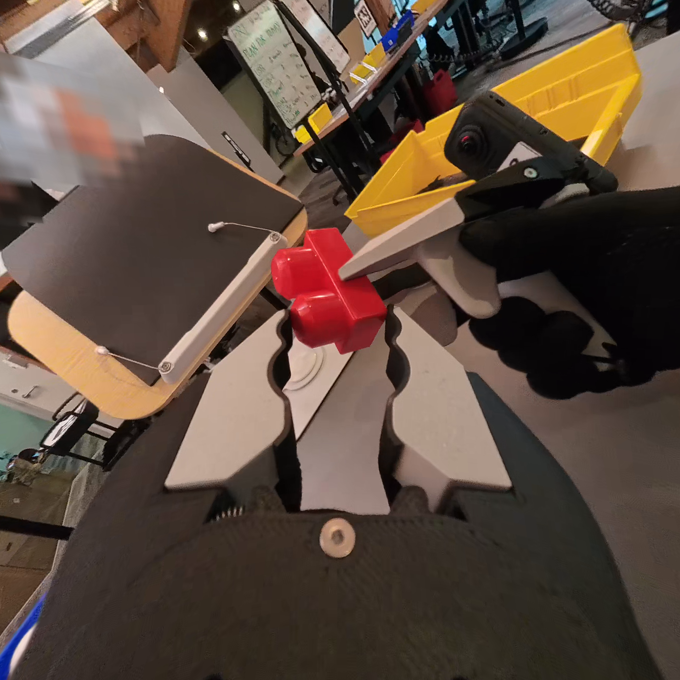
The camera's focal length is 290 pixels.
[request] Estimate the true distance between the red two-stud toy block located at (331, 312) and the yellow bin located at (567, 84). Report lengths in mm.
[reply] 450 millimeters
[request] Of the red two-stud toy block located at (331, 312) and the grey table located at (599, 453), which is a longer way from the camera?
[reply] the grey table
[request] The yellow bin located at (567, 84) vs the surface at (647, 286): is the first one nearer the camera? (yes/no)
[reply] no
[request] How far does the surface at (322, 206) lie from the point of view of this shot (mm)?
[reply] 3693 millimeters
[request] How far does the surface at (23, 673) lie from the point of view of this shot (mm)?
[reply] 39 millimeters
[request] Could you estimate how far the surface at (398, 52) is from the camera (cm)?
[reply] 205.0 centimeters
